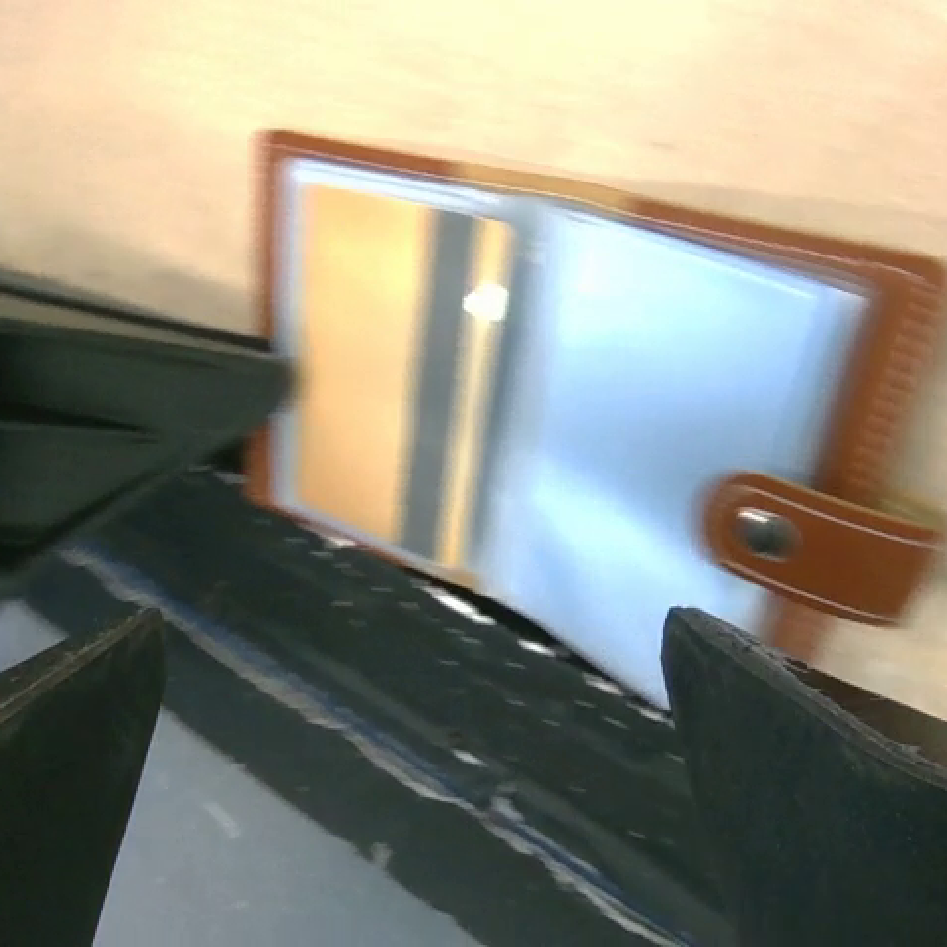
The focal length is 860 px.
Determine the axial distance between the fingertips and the card holder located at x=784, y=511.
=> 20 mm
Can you confirm the card holder located at x=784, y=511 lies to the right of the end effector? (yes/no)
=> yes
